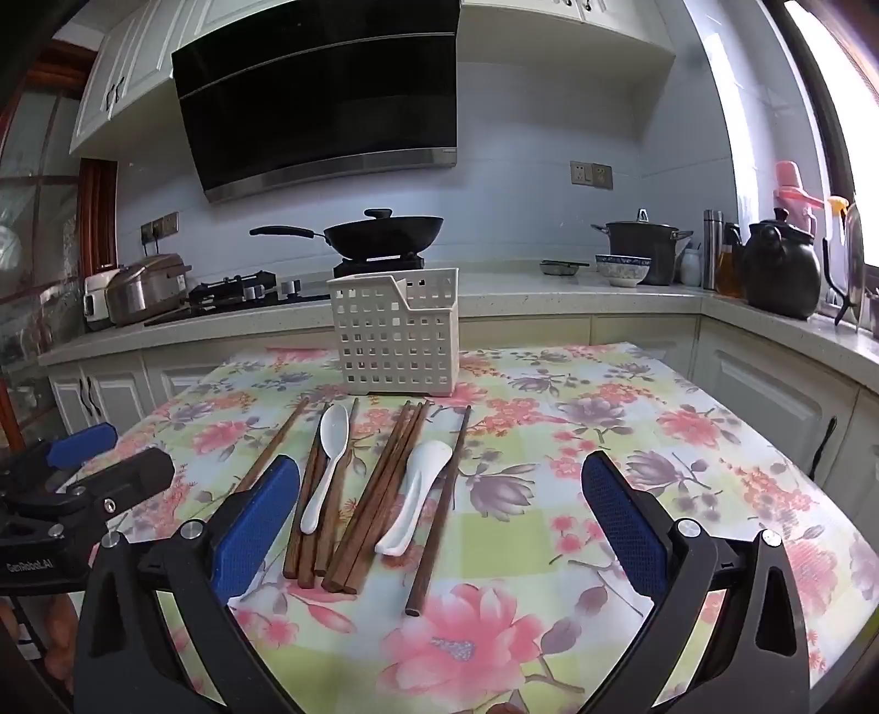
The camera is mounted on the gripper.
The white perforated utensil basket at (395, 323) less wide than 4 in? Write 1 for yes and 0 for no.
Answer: 0
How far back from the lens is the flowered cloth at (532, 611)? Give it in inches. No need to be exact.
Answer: about 6 in
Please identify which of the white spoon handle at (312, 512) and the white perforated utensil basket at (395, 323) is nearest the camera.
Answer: the white spoon handle
